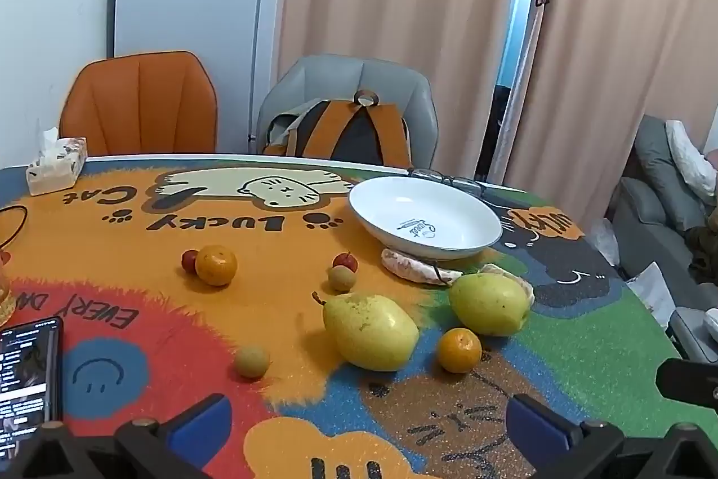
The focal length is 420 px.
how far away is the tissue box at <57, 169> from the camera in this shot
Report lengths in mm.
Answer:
515 mm.
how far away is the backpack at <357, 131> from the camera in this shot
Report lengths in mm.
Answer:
950 mm.
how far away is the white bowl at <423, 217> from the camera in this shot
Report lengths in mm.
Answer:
587 mm.
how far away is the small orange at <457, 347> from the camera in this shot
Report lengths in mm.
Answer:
349 mm.
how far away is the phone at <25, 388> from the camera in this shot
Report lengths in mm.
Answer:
248 mm.
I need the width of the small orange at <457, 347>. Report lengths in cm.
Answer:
4 cm.
